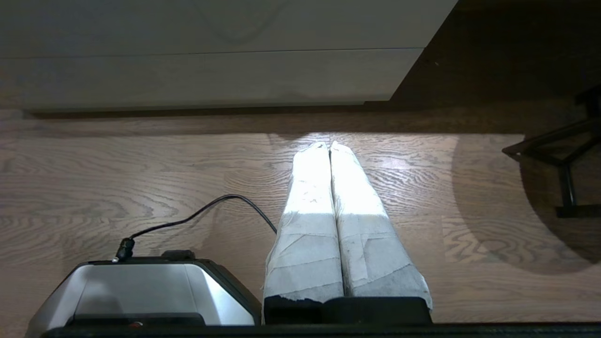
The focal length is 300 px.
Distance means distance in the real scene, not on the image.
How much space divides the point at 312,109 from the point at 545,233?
724 millimetres

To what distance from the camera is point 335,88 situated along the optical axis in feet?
2.33

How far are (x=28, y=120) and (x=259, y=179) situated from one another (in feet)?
2.38

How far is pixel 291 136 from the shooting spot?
865 millimetres

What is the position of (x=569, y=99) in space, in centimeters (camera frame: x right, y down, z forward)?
(77.4, -20.4, 86.5)

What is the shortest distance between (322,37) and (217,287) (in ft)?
1.61

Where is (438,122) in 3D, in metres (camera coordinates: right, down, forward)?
(0.388, -0.136, 0.858)

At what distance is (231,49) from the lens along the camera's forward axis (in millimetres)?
543

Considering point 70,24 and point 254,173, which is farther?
point 254,173

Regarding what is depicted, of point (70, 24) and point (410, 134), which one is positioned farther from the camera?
point (410, 134)

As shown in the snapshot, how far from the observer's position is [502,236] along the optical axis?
80.5cm

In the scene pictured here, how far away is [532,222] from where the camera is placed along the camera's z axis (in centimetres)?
81.0

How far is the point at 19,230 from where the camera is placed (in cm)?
83.6

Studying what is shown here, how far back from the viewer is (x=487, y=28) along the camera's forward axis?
35.58 inches

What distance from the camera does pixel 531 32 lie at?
35.40 inches

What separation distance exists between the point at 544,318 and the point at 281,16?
0.95 m

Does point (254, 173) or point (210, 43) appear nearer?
point (210, 43)

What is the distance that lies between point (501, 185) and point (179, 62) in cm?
86.5

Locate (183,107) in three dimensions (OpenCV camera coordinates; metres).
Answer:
(-0.326, -0.169, 0.820)

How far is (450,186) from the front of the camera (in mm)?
828

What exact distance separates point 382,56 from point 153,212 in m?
0.71
